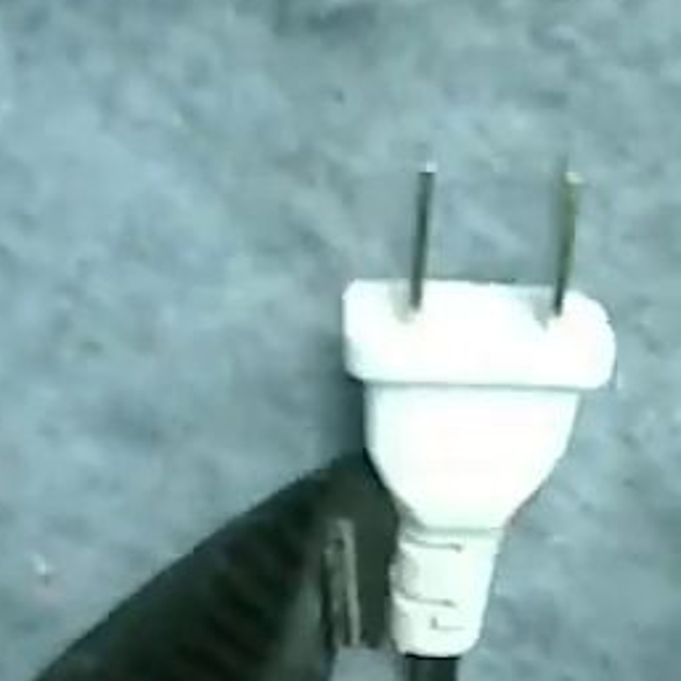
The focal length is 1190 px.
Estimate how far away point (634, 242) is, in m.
0.114
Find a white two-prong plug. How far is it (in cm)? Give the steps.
Position in the image: (480, 374)
Edge pixels: (367, 425), (602, 385)
Apparent size = sqrt((602 - 367)**2 + (425 - 385)**2) = 238 px
True size ~ 2.2 cm
Distance from the camera = focal length * true size / apparent size = 1190 * 2.2 / 238 = 11.0 cm
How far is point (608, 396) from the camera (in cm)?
12.0
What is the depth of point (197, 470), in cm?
12.0
